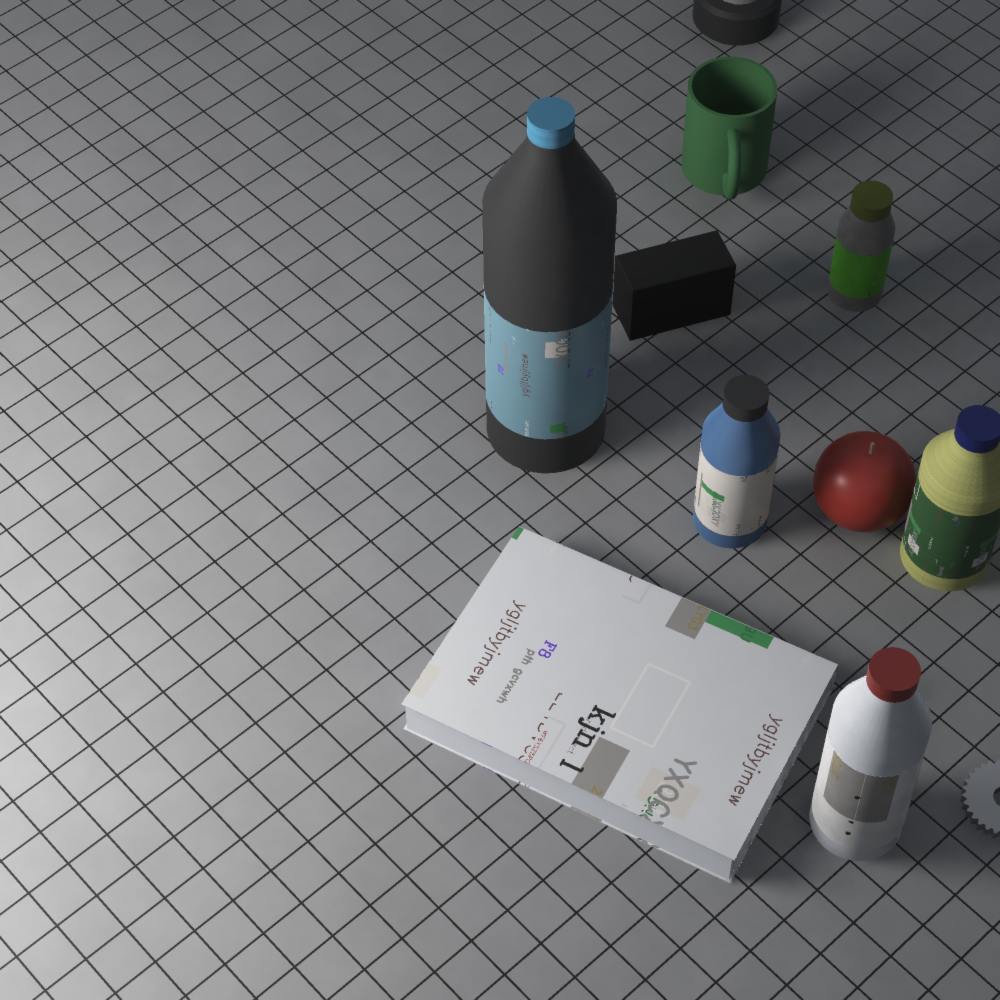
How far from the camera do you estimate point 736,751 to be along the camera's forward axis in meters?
1.388

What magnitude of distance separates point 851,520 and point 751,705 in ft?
0.554

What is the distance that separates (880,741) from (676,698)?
7.09 inches

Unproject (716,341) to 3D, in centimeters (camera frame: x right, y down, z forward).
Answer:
(16.5, -12.0, 164.0)

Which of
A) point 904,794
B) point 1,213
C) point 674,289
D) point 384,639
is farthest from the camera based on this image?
point 1,213

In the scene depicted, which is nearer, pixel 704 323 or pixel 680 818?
pixel 680 818

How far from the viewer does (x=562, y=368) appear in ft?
4.831

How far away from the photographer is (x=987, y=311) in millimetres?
1656

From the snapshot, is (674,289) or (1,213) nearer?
(674,289)

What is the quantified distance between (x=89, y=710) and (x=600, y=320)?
43.2 centimetres

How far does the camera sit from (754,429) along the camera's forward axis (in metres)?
1.435

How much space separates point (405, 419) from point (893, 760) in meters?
0.490

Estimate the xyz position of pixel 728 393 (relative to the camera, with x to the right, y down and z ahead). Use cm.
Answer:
(15.1, -7.0, 142.6)

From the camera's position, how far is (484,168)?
1.752 meters

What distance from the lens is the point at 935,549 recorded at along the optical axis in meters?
1.468

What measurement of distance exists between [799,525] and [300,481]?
1.182 ft

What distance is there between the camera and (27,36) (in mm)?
1852

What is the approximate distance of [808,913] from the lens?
4.446ft

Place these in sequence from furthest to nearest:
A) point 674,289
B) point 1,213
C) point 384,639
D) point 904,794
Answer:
point 1,213, point 674,289, point 384,639, point 904,794

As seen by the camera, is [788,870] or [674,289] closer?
[788,870]

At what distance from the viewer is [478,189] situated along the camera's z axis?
1738mm

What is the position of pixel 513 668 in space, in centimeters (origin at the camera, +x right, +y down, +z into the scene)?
(0.9, 11.2, 142.7)

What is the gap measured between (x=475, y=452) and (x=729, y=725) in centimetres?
30.3
